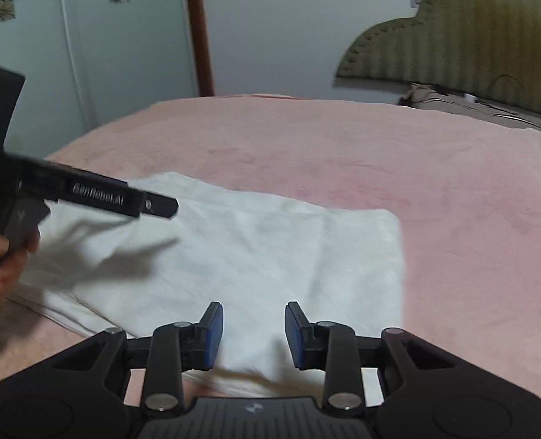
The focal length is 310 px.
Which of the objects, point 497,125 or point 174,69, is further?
point 174,69

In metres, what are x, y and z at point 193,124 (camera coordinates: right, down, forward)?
(-0.171, -0.215, 0.663)

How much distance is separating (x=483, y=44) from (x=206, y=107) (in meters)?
1.324

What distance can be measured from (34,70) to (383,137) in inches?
45.35

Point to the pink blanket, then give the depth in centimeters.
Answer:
(425,187), 37.9 centimeters

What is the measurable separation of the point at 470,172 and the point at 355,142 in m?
0.205

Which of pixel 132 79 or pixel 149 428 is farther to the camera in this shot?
pixel 132 79

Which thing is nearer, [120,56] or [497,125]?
[497,125]

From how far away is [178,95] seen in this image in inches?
62.18

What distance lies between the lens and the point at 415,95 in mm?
1225

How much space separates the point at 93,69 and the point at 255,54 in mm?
901

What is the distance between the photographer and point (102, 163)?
52.0cm

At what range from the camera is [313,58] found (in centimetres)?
148.3

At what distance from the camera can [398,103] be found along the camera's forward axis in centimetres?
133.3

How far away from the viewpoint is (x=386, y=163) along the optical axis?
44.3 centimetres

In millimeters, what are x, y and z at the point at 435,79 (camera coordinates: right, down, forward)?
(808, -695, 1255)

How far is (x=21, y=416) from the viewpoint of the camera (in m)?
0.038

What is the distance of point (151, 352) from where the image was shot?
74mm

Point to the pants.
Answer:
(257,250)

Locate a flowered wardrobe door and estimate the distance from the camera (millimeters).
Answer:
(48, 41), 797 millimeters
